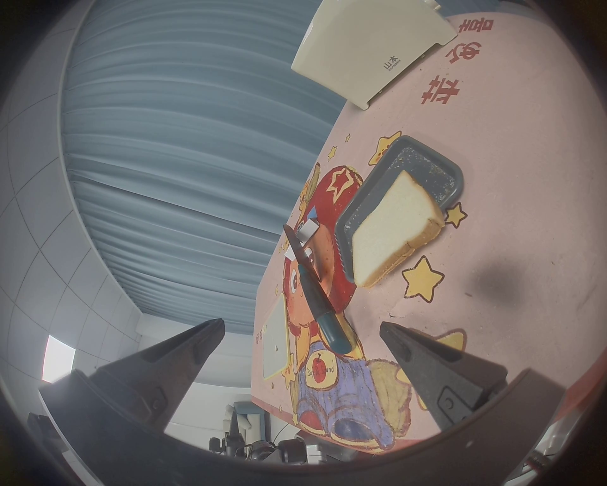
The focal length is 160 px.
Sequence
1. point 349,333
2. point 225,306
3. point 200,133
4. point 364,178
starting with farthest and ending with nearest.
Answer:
point 225,306, point 200,133, point 364,178, point 349,333

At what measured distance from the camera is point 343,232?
23.3 cm

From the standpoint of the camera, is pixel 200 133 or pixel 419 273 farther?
pixel 200 133

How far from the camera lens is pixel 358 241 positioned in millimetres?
172

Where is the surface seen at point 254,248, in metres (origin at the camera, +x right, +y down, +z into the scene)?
(-0.411, 0.052, 1.373)

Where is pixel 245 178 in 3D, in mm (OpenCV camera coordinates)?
(-375, -418, 1001)

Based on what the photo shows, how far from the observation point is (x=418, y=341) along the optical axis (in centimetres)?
6.0

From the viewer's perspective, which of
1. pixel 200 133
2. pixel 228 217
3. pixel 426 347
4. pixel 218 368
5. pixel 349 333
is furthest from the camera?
pixel 218 368

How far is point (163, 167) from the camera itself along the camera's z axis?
2.659 feet

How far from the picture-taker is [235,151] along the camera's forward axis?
2.701 feet

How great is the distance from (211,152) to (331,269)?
0.98 metres

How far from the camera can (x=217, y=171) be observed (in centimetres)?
93.9

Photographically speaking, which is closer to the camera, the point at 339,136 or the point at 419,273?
the point at 419,273

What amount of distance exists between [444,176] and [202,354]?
0.21 meters

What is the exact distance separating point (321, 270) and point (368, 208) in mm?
134

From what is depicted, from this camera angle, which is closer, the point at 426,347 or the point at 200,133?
the point at 426,347

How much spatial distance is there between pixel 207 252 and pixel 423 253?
5.236 ft

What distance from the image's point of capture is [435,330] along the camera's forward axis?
0.09m

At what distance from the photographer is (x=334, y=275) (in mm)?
238

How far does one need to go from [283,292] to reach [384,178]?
380 millimetres

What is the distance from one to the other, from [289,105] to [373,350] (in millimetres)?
975

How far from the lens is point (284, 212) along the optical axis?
45.41 inches

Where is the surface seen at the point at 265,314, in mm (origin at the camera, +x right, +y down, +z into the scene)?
(-146, 278, 600)
